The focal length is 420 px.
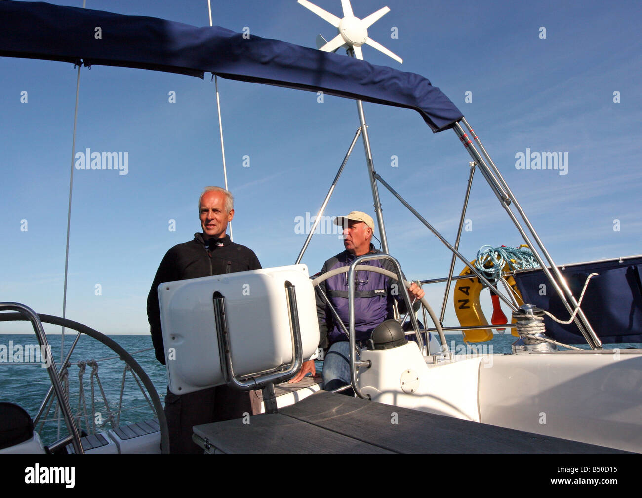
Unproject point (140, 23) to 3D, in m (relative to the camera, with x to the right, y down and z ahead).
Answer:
(-0.78, -0.97, 1.81)

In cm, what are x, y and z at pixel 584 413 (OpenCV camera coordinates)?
(103, 65, 165)

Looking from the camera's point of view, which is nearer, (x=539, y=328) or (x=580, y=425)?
(x=580, y=425)

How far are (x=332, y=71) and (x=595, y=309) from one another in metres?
2.47

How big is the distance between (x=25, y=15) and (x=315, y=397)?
1.84 metres

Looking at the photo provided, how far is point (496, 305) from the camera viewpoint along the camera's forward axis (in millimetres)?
4949

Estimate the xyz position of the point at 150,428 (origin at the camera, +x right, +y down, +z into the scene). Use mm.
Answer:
(-705, 742, 1737)

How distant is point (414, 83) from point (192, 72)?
1.34 m

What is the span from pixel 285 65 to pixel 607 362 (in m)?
1.97

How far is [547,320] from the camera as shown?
3.35 meters

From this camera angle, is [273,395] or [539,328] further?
[539,328]

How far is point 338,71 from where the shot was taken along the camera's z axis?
2.29 metres

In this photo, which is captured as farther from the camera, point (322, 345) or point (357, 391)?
point (322, 345)

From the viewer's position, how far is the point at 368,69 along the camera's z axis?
7.88ft

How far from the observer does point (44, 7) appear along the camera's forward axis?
1659 mm

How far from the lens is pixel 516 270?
3197mm

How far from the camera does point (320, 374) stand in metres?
3.47

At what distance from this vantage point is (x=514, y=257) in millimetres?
3598

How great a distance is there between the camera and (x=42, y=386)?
268 inches

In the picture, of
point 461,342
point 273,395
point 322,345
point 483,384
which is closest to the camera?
point 273,395

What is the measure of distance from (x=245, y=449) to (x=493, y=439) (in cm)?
61

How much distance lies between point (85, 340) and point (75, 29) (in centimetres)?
2637

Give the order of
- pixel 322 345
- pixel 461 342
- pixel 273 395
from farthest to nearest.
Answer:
1. pixel 461 342
2. pixel 322 345
3. pixel 273 395
